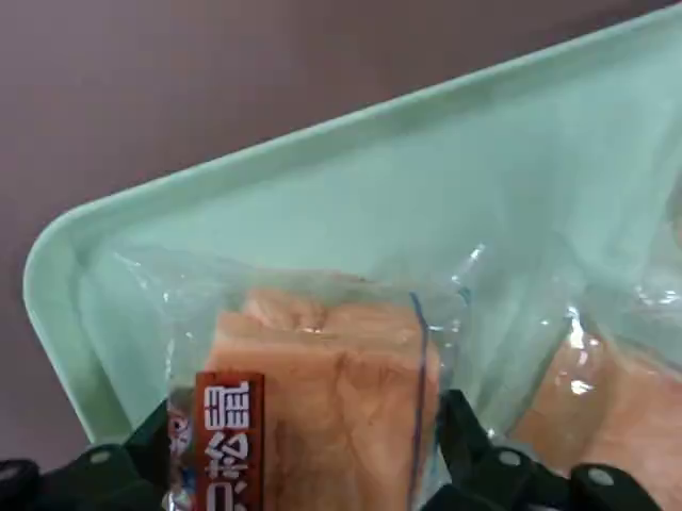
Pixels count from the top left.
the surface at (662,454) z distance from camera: 6.0 inches
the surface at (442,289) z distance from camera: 6.6 inches
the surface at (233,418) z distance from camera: 4.6 inches
